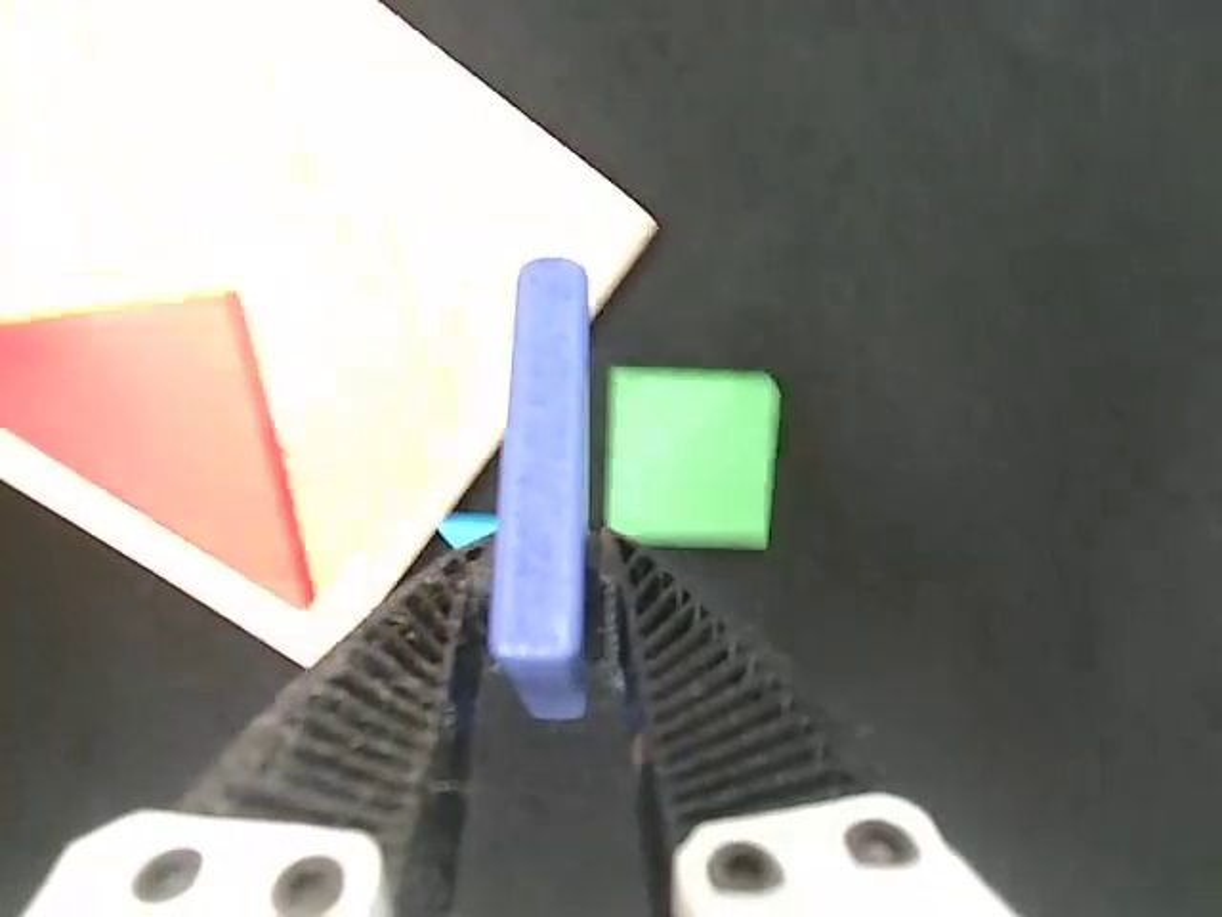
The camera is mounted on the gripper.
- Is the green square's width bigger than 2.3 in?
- No
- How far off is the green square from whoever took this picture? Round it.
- 8 in
